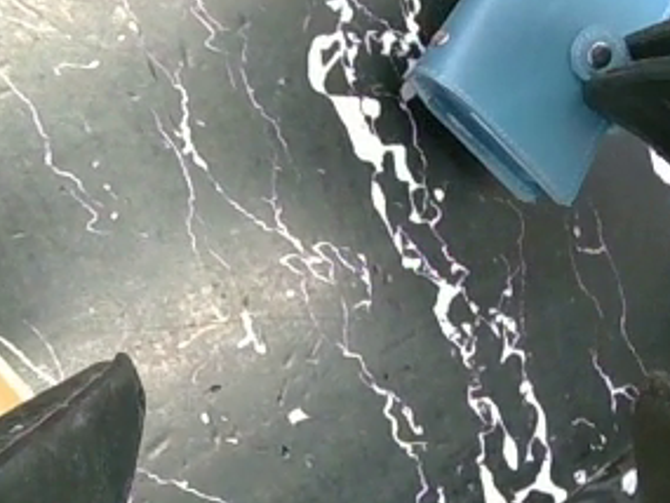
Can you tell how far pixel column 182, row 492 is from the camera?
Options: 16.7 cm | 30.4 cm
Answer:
30.4 cm
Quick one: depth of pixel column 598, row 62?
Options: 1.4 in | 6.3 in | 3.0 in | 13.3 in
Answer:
13.3 in
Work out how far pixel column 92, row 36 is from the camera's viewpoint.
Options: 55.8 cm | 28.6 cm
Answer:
28.6 cm
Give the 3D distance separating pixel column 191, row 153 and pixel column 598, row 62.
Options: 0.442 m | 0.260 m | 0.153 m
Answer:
0.153 m
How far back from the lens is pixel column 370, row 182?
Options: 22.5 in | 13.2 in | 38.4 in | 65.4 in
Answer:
13.2 in
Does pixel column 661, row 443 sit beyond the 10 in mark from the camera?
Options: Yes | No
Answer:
No
